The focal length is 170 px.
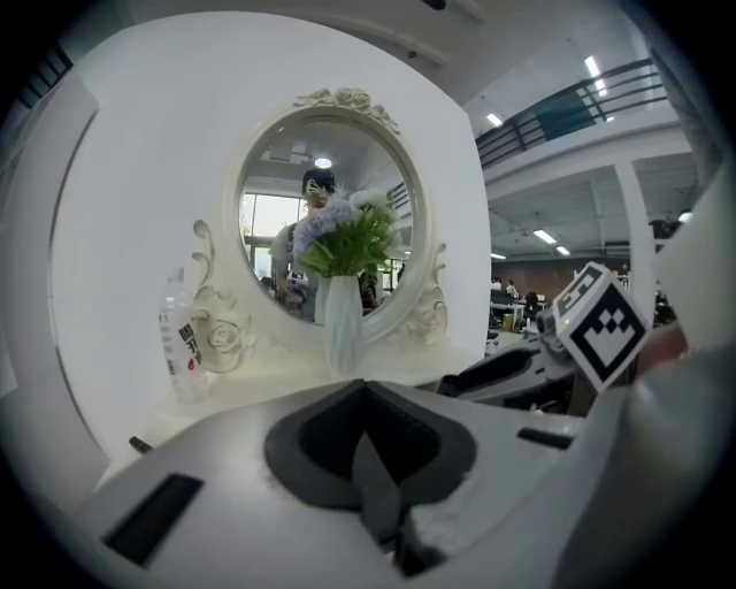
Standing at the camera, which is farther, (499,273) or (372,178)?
(499,273)

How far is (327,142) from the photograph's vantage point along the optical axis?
1.240 ft

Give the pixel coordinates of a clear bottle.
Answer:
(184, 339)

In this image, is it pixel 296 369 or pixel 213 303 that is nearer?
pixel 213 303

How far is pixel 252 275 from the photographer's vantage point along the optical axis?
0.977 feet

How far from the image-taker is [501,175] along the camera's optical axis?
184.6cm

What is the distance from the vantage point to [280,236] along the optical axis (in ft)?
1.125

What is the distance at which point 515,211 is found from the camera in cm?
277.2

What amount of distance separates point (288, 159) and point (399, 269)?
41.1cm

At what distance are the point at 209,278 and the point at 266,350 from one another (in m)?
0.179

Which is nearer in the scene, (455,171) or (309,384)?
(309,384)

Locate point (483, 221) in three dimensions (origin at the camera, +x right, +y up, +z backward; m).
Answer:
(0.512, 0.321, -0.640)

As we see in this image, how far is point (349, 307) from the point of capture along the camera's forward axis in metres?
0.296

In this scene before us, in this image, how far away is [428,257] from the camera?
1.475ft

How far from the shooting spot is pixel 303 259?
304mm

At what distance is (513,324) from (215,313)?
633.2cm

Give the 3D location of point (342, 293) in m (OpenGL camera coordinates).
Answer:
(-0.042, 0.001, -0.296)

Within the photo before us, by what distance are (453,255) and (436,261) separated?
0.521 ft
